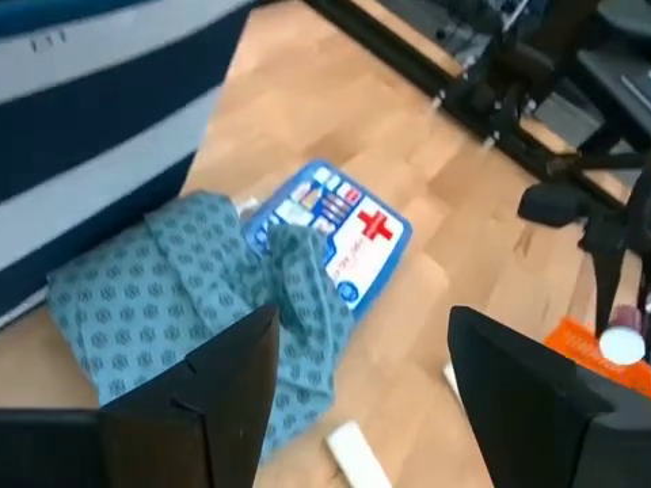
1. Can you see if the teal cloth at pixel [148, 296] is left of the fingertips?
Yes
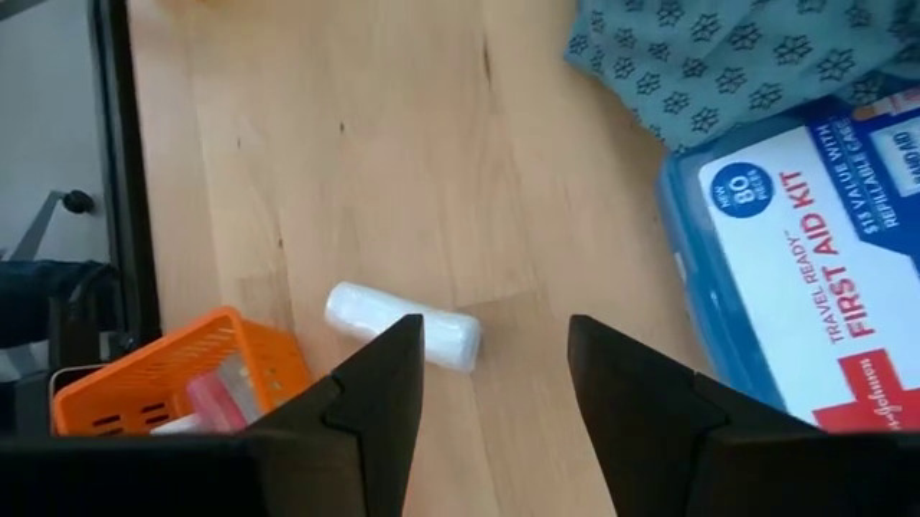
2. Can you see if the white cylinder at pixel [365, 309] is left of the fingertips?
Yes
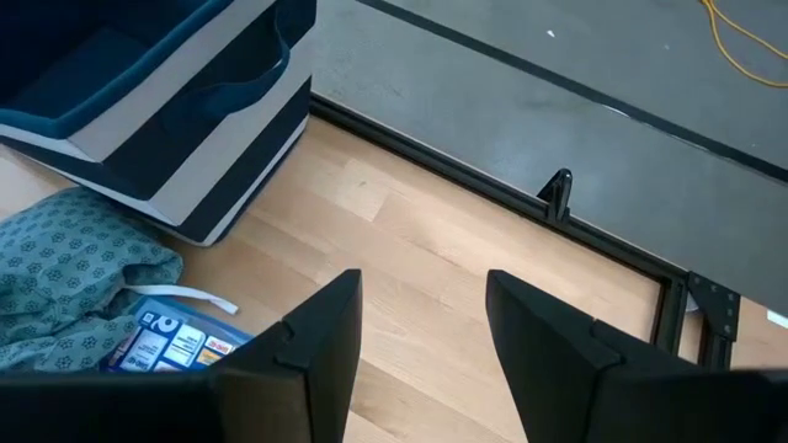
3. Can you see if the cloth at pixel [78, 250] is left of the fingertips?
Yes
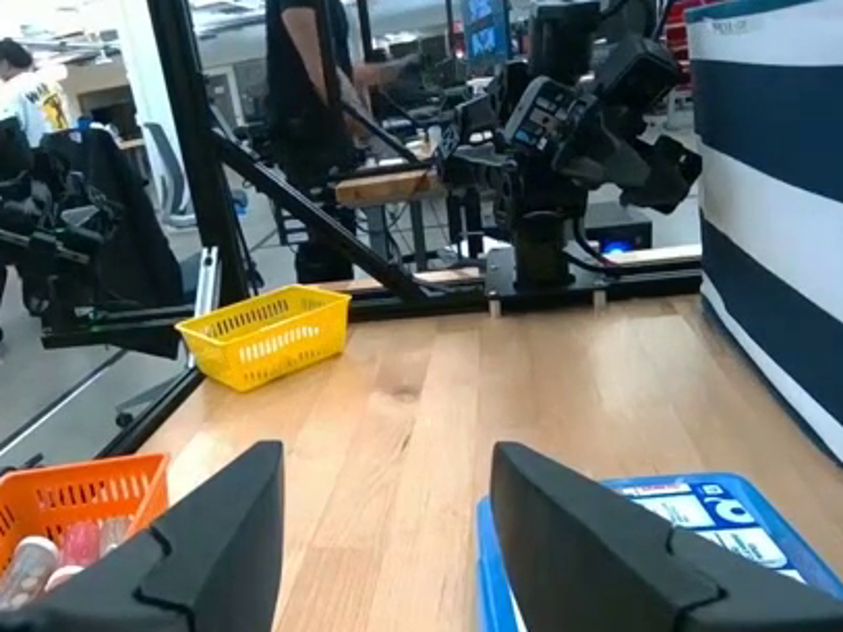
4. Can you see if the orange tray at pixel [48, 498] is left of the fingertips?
Yes
